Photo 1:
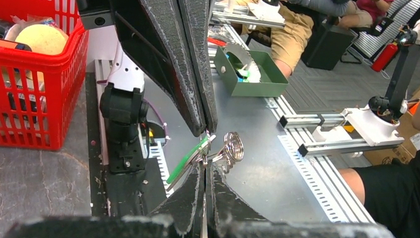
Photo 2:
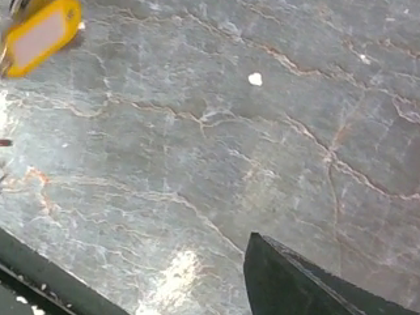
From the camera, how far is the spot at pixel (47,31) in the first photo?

About 51.5 centimetres.

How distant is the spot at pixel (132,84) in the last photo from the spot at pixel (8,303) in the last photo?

About 15.1 centimetres.

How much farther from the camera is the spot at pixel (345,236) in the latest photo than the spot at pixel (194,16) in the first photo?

20.0 centimetres.

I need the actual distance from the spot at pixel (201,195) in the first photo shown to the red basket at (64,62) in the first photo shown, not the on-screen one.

About 36.8 centimetres.

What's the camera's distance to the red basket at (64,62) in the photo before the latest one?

About 38.5 centimetres.

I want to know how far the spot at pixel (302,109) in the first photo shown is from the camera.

About 241.8 centimetres.

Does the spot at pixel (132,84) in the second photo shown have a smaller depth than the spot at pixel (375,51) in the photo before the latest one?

Yep.

